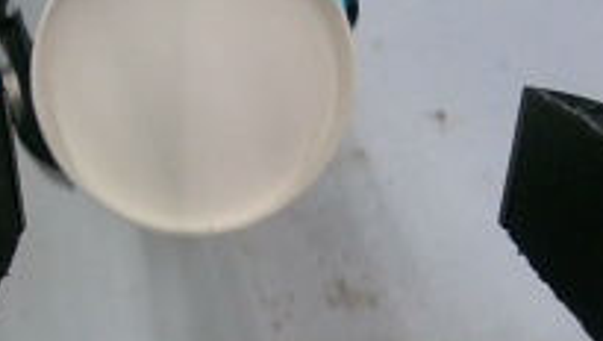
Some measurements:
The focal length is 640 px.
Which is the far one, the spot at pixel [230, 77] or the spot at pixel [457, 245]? the spot at pixel [457, 245]
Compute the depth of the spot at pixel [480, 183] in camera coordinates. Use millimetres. around 312 mm
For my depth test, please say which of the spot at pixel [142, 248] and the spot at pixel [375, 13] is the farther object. the spot at pixel [375, 13]
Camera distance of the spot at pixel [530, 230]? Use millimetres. around 107 mm
